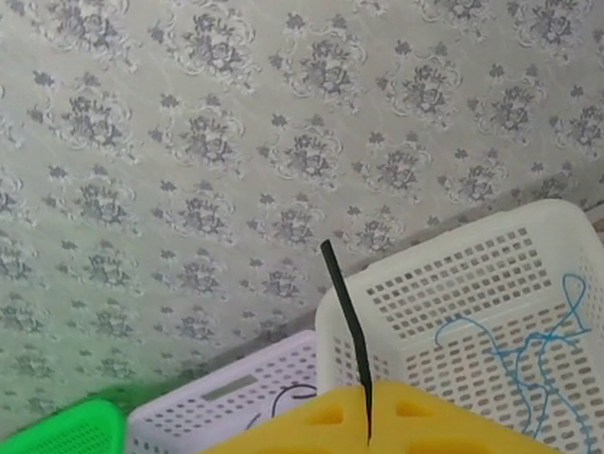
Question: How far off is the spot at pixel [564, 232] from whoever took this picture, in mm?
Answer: roughly 464mm

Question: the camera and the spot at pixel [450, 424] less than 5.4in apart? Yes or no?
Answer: yes

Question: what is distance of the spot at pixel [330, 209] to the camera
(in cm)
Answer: roughly 54.3cm

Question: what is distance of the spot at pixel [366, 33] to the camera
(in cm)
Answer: roughly 41.6cm

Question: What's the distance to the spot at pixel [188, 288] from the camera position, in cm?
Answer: roughly 60.1cm

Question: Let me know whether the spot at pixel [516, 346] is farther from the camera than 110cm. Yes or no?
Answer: no

